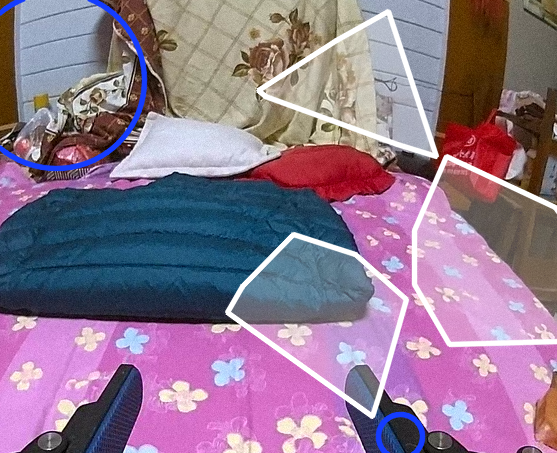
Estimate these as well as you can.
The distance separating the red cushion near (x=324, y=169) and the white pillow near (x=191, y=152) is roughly 33.9 cm.
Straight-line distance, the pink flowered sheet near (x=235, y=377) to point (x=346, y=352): 13.2 cm.
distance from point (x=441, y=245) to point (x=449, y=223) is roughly 13.6 cm
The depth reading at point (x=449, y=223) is 76.9 cm.
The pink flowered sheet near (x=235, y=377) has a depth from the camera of 32.2 cm.
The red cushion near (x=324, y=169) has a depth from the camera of 83.9 cm.
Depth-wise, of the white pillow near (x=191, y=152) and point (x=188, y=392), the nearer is point (x=188, y=392).
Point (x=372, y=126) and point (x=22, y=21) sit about 144.3 cm from each other.
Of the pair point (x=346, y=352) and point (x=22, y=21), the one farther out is point (x=22, y=21).
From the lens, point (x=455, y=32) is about 118.7 cm away.
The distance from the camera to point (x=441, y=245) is 66.6 cm.
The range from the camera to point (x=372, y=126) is 109.0 cm.
